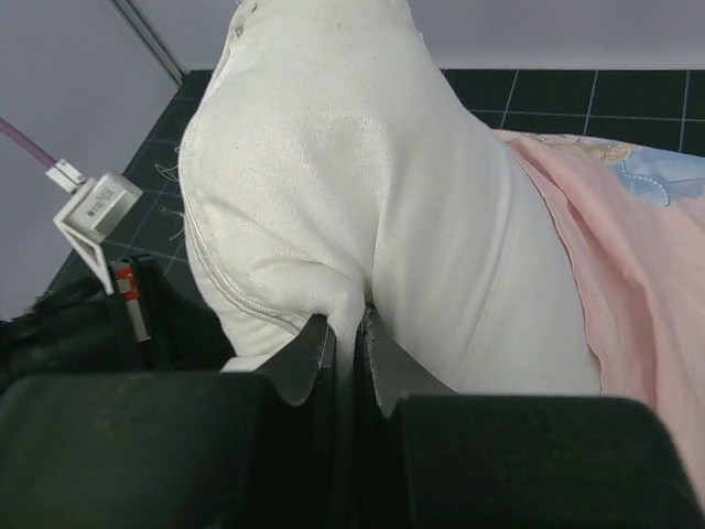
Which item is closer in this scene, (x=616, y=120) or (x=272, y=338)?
(x=272, y=338)

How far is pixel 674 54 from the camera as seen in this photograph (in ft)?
1.801

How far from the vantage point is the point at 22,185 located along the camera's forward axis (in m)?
0.698

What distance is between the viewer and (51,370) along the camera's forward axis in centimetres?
25.0

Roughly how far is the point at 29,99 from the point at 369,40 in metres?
0.783

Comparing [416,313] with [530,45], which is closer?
[416,313]

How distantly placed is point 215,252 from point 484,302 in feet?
0.308

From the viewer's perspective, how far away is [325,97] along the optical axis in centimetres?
13.6

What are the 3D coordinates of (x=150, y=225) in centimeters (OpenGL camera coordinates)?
(-33.4, 6.3, -70.3)

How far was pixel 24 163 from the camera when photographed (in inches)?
27.43

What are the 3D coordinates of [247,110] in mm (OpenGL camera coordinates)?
(-35, 50, -139)

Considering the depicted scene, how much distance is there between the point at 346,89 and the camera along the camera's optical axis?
0.137m

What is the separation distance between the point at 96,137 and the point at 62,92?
9.0 centimetres

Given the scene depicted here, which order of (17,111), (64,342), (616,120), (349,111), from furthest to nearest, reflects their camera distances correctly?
1. (17,111)
2. (616,120)
3. (64,342)
4. (349,111)

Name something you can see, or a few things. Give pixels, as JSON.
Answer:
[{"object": "pillowcase", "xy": [628, 254]}]

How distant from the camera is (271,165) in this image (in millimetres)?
135

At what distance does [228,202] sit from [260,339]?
0.050 meters

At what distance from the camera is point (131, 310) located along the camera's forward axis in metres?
0.268
